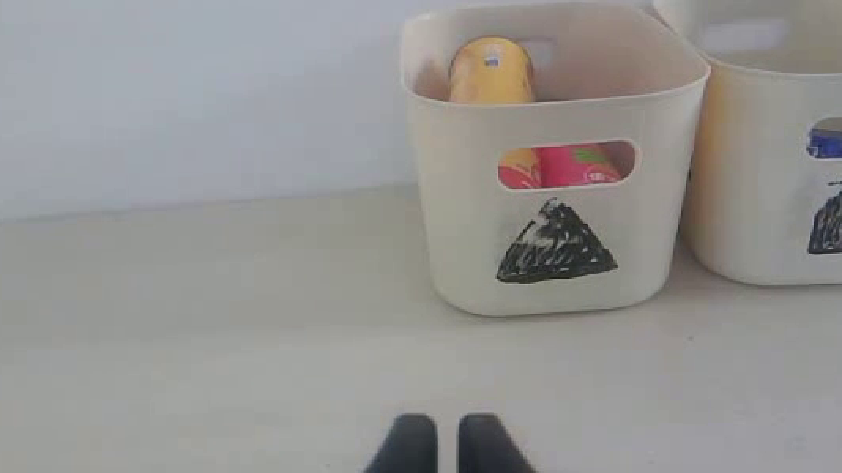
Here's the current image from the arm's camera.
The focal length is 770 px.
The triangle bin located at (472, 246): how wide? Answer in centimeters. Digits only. 16.1
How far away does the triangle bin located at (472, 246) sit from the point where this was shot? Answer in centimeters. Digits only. 47.5
